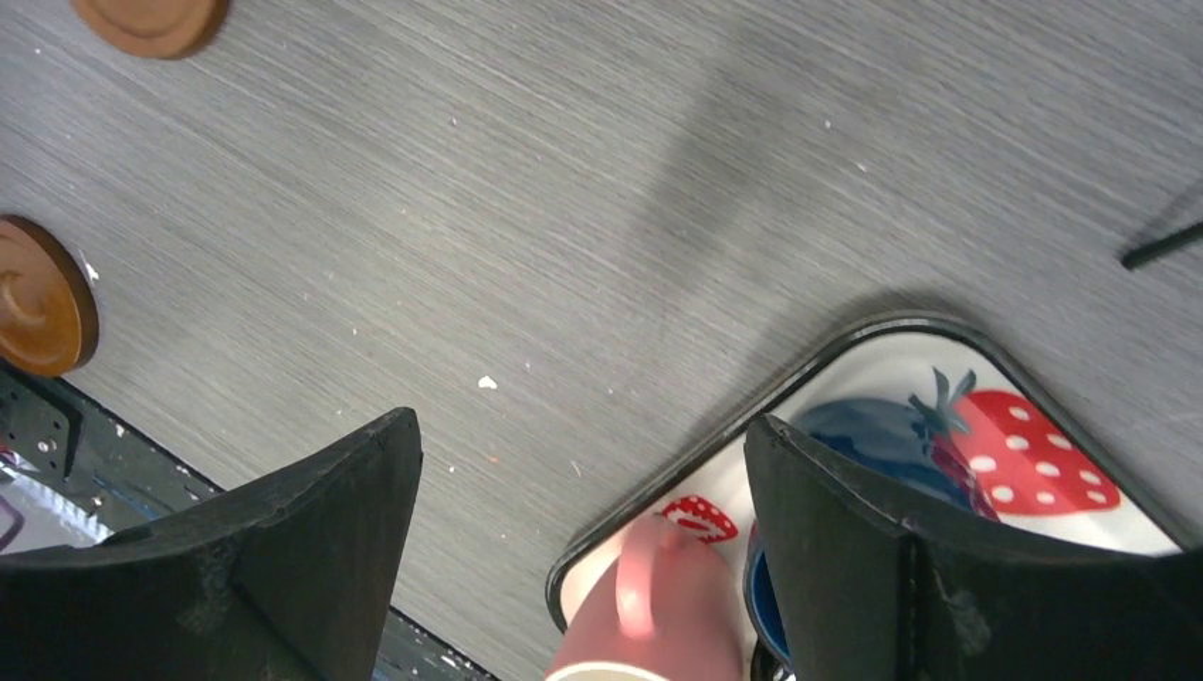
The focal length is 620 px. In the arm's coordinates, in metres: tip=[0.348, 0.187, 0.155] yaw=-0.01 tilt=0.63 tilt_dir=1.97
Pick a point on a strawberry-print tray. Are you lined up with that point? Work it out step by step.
Strawberry-print tray: at (912, 396)
Spot straight below the gripper: (674, 298)
Offset right in the image: about 0.104 m
Offset up in the image: about -0.035 m
Image right, in the arm's axes = (cos(yaw), sin(yaw)) = (cos(-0.01), sin(-0.01)) = (1.000, -0.010)
Image up, in the arm's axes = (-sin(yaw), cos(yaw)) = (0.010, 1.000)
Move = offset right * image right + offset up * image up = 0.104 * (1.000, -0.010) + (-0.035) * (0.010, 1.000) = (0.104, -0.036) m
New position = tip + move = (0.348, 0.187) + (0.104, -0.036) = (0.452, 0.151) m
Distance to move = sqrt(0.104^2 + (-0.036)^2) = 0.110 m
Lined up (within 0.02 m)? 0.110 >= 0.02, so no
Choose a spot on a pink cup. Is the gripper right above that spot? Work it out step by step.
Pink cup: at (653, 630)
Spot straight below the gripper: (674, 298)
Offset right in the image: about 0.009 m (measured parallel to the ground, though from here the point appears left of the landing spot)
Offset up in the image: about -0.109 m
Image right, in the arm's axes = (cos(yaw), sin(yaw)) = (cos(-0.01), sin(-0.01)) = (1.000, -0.010)
Image up, in the arm's axes = (-sin(yaw), cos(yaw)) = (0.010, 1.000)
Move = offset right * image right + offset up * image up = 0.009 * (1.000, -0.010) + (-0.109) * (0.010, 1.000) = (0.008, -0.109) m
New position = tip + move = (0.348, 0.187) + (0.008, -0.109) = (0.356, 0.078) m
Distance to move = sqrt(0.008^2 + (-0.109)^2) = 0.109 m
Lined up (within 0.02 m)? 0.109 >= 0.02, so no
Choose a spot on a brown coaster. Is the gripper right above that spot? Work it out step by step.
Brown coaster: at (47, 304)
Spot straight below the gripper: (674, 298)
Offset right in the image: about -0.415 m
Offset up in the image: about -0.028 m
Image right, in the arm's axes = (cos(yaw), sin(yaw)) = (cos(-0.01), sin(-0.01)) = (1.000, -0.010)
Image up, in the arm's axes = (-sin(yaw), cos(yaw)) = (0.010, 1.000)
Move = offset right * image right + offset up * image up = -0.415 * (1.000, -0.010) + (-0.028) * (0.010, 1.000) = (-0.415, -0.024) m
New position = tip + move = (0.348, 0.187) + (-0.415, -0.024) = (-0.067, 0.163) m
Distance to move = sqrt((-0.415)^2 + (-0.024)^2) = 0.416 m
Lined up (within 0.02 m)? 0.416 >= 0.02, so no
